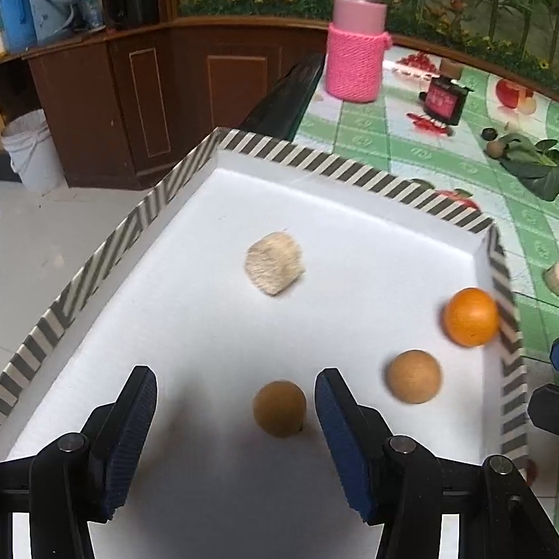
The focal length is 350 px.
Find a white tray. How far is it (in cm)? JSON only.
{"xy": [237, 552], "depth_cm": 11.9}
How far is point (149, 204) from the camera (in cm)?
19.7
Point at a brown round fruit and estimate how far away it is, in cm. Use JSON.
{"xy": [278, 407], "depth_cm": 14.5}
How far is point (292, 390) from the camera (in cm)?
14.9
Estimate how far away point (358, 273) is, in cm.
21.4
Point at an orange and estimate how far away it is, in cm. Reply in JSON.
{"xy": [469, 317], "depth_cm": 16.5}
